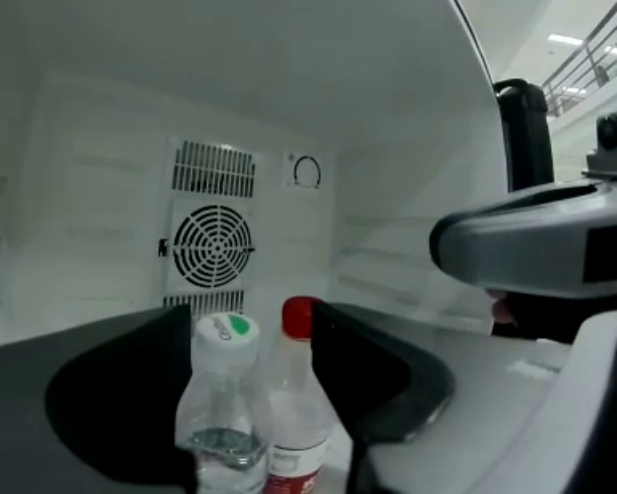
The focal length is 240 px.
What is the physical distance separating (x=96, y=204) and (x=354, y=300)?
302 mm

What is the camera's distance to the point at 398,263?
28.2 centimetres

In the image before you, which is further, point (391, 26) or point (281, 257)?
point (281, 257)

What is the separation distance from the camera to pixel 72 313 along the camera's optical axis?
14.6 cm

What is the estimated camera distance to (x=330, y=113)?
0.708 feet

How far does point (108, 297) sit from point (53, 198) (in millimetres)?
95

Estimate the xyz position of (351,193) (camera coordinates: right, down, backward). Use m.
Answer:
(0.059, -0.070, -0.320)

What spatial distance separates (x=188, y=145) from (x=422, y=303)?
11.45 inches

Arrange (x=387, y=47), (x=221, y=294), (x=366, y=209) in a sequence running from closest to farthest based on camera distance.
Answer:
(x=387, y=47) → (x=221, y=294) → (x=366, y=209)

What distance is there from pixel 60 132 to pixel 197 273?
0.569ft

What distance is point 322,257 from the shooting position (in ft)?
1.114

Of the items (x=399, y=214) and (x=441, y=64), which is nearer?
(x=441, y=64)

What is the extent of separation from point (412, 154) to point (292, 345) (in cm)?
23.1

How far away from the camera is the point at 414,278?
27.0 cm

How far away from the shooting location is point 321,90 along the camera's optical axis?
17.3 centimetres

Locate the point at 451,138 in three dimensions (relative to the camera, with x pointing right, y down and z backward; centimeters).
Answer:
(15.3, -10.4, -22.5)

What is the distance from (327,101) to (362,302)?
0.237 m

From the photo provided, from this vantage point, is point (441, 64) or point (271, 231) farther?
point (271, 231)

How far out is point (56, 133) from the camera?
0.110 m

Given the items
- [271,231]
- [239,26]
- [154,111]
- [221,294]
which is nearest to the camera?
[239,26]

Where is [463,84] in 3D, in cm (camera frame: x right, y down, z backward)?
(13.0, -11.8, -15.3)

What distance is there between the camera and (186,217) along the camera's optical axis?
0.654 ft

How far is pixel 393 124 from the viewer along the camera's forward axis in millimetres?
236
